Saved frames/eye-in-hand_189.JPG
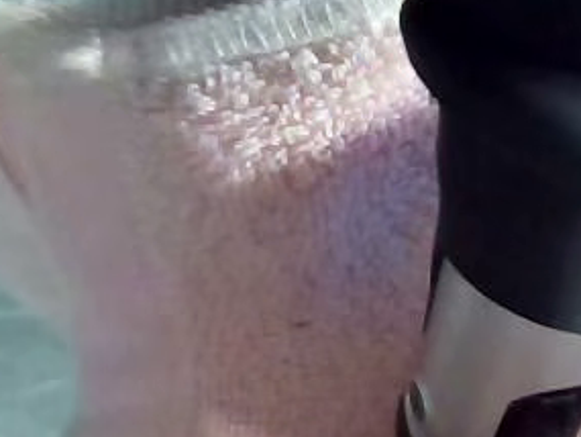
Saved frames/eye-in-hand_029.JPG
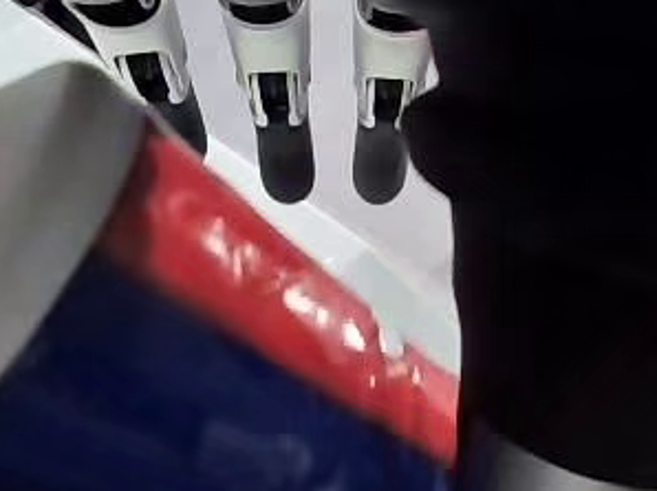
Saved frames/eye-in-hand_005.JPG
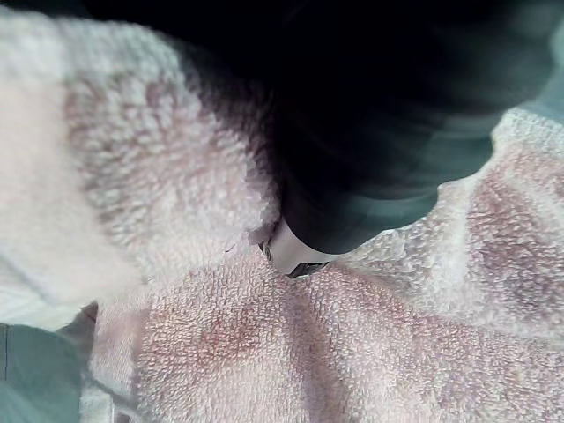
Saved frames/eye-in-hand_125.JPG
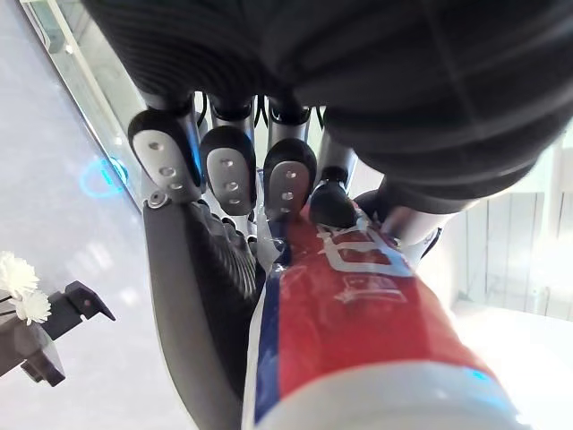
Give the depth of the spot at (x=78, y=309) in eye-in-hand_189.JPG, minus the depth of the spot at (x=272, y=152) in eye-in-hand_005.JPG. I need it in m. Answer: 0.085
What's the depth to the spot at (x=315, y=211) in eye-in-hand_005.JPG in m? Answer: 0.069
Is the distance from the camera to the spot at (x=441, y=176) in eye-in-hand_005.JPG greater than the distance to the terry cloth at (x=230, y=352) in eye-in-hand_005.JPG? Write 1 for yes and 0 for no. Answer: 0
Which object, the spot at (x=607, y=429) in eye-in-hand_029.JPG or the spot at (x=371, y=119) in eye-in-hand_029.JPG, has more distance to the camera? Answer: spot at (x=371, y=119) in eye-in-hand_029.JPG
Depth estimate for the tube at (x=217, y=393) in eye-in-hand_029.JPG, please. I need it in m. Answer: 0.068
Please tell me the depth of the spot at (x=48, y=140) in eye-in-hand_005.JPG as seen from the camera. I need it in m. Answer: 0.062
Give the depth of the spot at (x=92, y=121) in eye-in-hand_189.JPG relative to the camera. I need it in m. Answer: 0.147
